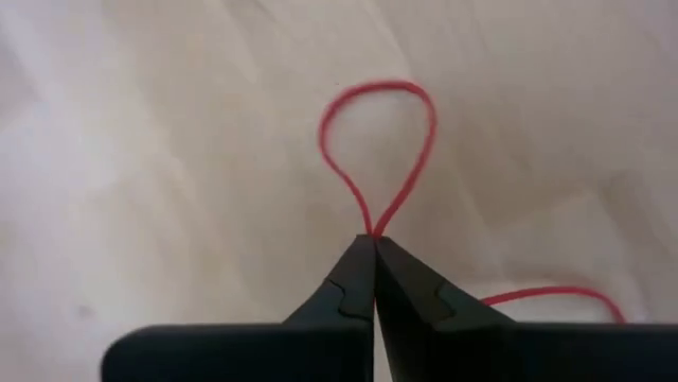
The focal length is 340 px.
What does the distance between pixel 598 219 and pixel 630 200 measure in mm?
10

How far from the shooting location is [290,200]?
125 millimetres

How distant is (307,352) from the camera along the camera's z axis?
0.035 m

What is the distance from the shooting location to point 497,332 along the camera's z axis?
39mm

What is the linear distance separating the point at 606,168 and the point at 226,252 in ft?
0.433

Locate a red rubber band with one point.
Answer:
(376, 138)

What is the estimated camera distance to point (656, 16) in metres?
0.096

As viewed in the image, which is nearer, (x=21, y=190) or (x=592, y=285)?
(x=592, y=285)

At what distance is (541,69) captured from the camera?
0.339 feet

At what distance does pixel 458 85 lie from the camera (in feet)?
0.356

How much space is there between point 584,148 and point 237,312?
13.4cm

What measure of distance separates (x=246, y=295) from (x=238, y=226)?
28mm

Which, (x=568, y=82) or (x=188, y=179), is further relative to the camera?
(x=188, y=179)

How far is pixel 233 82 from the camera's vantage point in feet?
0.404

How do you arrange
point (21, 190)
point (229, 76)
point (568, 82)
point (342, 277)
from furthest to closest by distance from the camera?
point (21, 190) > point (229, 76) > point (568, 82) > point (342, 277)

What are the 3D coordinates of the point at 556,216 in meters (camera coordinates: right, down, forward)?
(0.068, 0.007, 0.108)

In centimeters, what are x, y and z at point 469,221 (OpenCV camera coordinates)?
(4.2, 0.9, 11.4)

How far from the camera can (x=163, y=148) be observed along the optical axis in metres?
0.132
